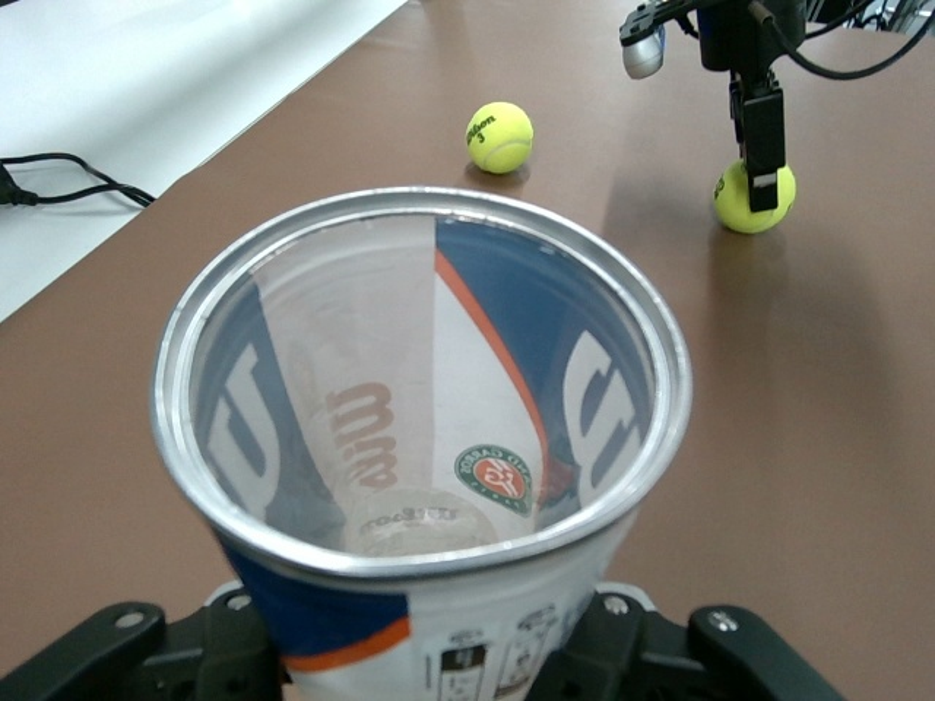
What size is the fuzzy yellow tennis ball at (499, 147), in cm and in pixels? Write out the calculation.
Physical size ≈ 6.6 cm
Edge pixels: (499, 102), (499, 173)
Size in pixels = 173 − 102 = 71 px
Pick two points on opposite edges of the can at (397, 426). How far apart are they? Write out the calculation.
Physical size ≈ 8.7 cm
Edge pixels: (273, 640), (527, 204)
Size in pixels = √((527 − 273)² + (640 − 204)²) = 505 px
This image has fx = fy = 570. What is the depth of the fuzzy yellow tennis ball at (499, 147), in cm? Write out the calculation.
Depth = focal length × physical size / size in pixels = 570 × 6.6 / 71 = 53.0 cm
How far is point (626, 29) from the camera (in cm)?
45.8
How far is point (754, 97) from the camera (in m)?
0.445
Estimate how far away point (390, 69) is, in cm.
75.4
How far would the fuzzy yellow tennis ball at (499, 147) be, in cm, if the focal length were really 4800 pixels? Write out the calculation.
Depth = focal length × physical size / size in pixels = 4800 × 6.6 / 71 = 446.2 cm
